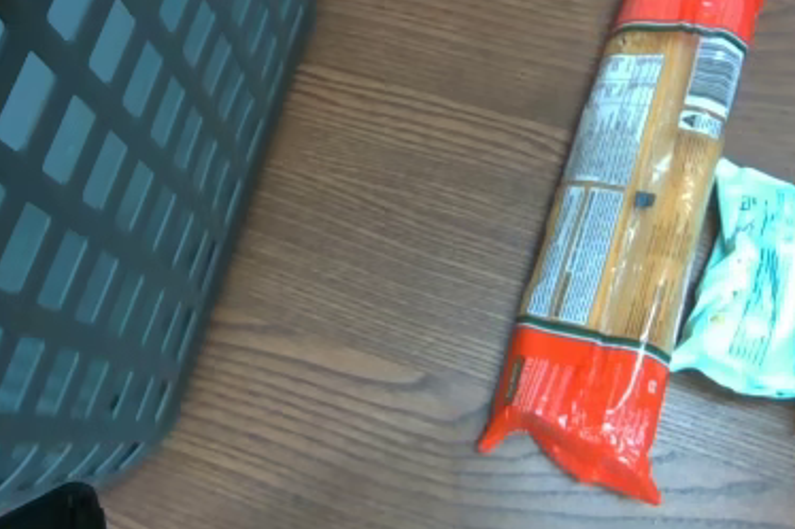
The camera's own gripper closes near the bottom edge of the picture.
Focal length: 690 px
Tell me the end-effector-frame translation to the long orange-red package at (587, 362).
right 6.3 cm, then down 10.8 cm, then forward 20.8 cm
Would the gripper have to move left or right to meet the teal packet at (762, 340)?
right
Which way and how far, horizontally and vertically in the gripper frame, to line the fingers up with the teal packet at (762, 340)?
right 14.8 cm, then down 10.1 cm
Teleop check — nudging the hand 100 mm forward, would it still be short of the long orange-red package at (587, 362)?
yes
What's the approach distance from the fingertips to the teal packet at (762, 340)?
~21.7 cm
